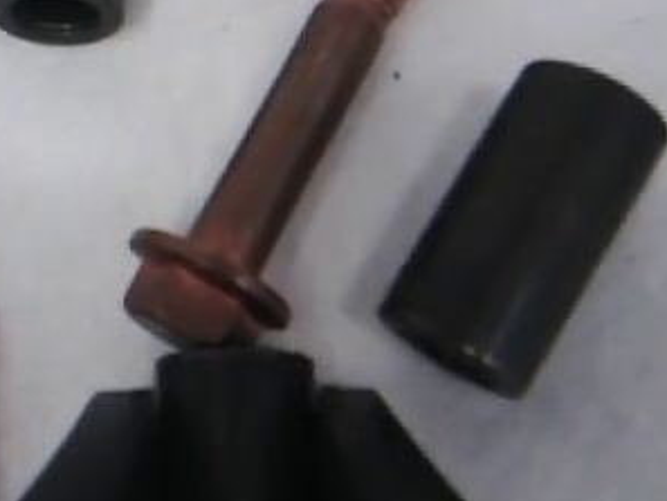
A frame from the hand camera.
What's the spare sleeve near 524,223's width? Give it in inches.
0.6
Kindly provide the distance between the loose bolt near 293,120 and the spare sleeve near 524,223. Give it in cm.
2.8
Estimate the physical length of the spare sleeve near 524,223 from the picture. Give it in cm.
3.4
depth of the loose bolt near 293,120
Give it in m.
0.124
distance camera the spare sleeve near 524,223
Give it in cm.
11.3
